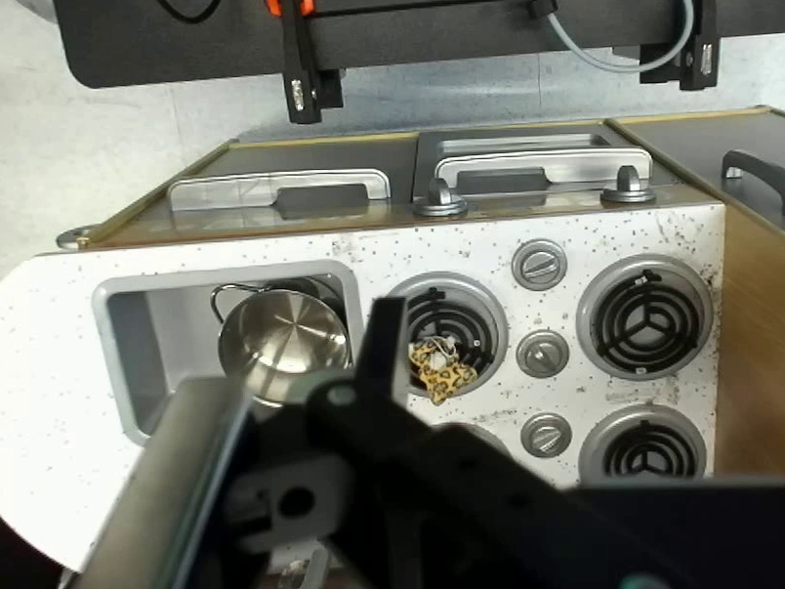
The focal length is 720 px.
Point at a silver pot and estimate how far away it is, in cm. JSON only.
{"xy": [284, 333], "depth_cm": 71.8}
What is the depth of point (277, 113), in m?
1.17
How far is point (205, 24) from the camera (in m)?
0.48
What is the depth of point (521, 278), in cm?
69.5
